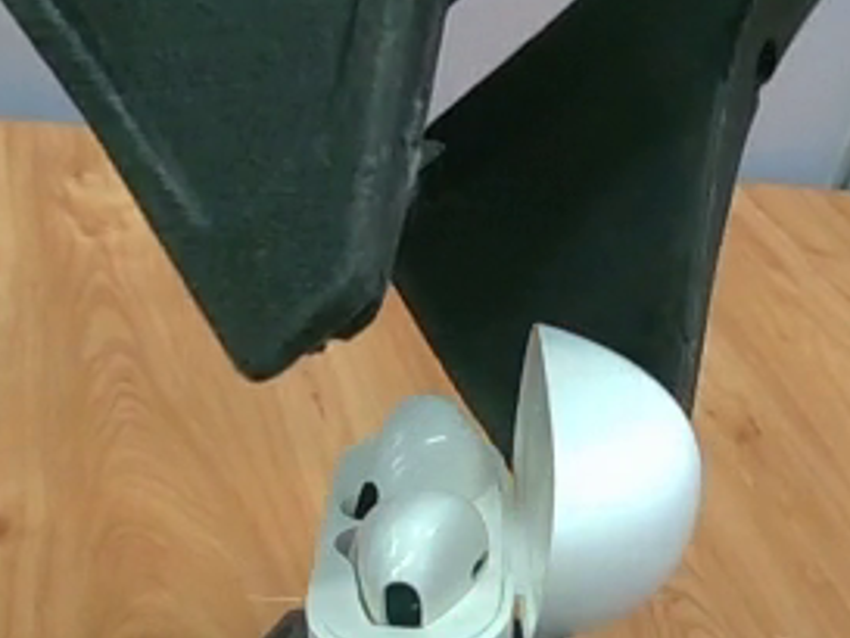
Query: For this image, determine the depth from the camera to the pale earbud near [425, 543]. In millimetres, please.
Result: 117 mm
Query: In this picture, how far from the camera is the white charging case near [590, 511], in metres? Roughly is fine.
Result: 0.11 m
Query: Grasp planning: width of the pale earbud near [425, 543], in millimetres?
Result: 13 mm
